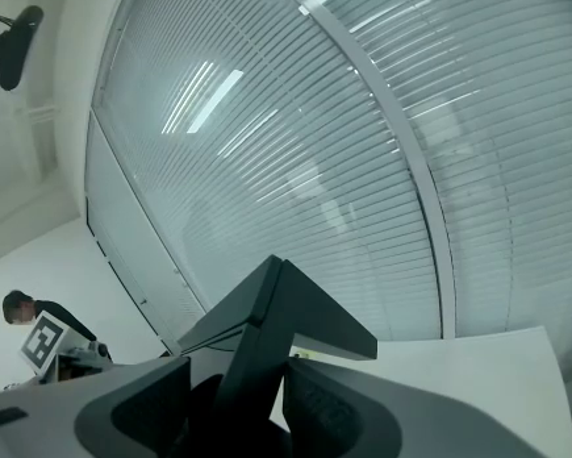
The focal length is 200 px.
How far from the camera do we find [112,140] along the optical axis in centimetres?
84.7

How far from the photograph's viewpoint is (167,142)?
0.672 metres

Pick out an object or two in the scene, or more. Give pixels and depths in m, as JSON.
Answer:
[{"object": "phone", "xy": [262, 327], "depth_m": 0.088}]

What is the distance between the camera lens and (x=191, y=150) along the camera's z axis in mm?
640

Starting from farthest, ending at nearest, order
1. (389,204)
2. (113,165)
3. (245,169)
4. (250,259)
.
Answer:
1. (113,165)
2. (250,259)
3. (245,169)
4. (389,204)

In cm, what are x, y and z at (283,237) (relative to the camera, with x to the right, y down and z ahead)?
(-0.7, 2.6, 61.4)

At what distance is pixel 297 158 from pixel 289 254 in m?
0.283

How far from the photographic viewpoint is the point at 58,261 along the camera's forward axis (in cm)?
158.5

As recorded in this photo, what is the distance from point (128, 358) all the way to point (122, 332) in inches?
15.86

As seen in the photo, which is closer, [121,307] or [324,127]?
[324,127]

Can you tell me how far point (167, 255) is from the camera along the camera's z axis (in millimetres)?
1000

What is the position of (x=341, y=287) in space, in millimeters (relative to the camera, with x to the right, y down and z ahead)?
(169, 169, 580)

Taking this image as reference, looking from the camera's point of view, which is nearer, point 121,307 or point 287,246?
point 287,246

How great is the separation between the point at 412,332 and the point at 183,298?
122.6cm

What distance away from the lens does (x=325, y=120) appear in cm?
44.2

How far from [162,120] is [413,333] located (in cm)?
111.3

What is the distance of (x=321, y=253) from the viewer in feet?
1.881

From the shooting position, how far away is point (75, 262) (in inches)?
69.35
